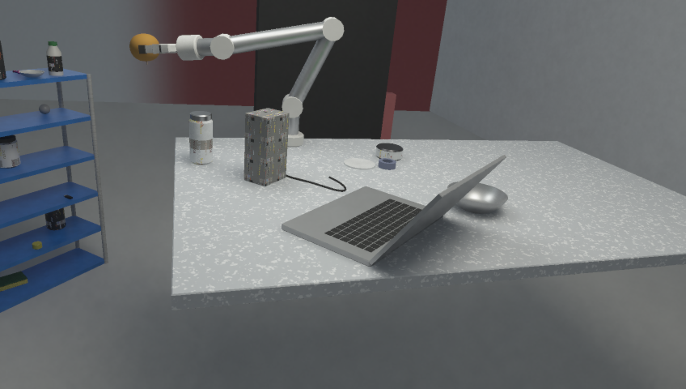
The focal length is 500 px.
Operator: Given the laptop near <377, 220> and the bowl near <482, 196>, return the one closer to the camera. Answer in a sentence.
Robot: Looking at the laptop near <377, 220> and the bowl near <482, 196>, what sits nearer the lens is the laptop.
Operator: Given pixel <391, 213> and the can near <389, 151>, return the one closer to the camera. Answer in a sentence.
Robot: Looking at pixel <391, 213> and the can near <389, 151>, what sits nearer the lens is pixel <391, 213>.
Operator: Given pixel <45, 356> and pixel <373, 252>, return the one closer to the camera. Answer in a sentence.
Robot: Looking at pixel <45, 356> and pixel <373, 252>, what sits nearer the lens is pixel <373, 252>.
Operator: Given pixel <493, 305> and pixel <286, 104>, return the one closer to the camera. Answer in a sentence.
Robot: Looking at pixel <493, 305> and pixel <286, 104>, what sits nearer the lens is pixel <286, 104>.
Operator: Given pixel <414, 203> and pixel <366, 236>, return the one closer to the camera. Answer in a sentence.
Robot: Looking at pixel <414, 203> and pixel <366, 236>, what sits nearer the lens is pixel <366, 236>.
Operator: How far is pixel <493, 305> from the can near <389, 151> (m)? Tell me briefly.
Robot: Straight-line distance, pixel <493, 305> to the can near <389, 151>: 1.14 m.
Operator: Next, the distance between the bowl near <482, 196> and pixel <391, 213>. Use m. Answer in a sentence.
Robot: The 3D distance between the bowl near <482, 196> and pixel <391, 213> comes to 0.29 m.
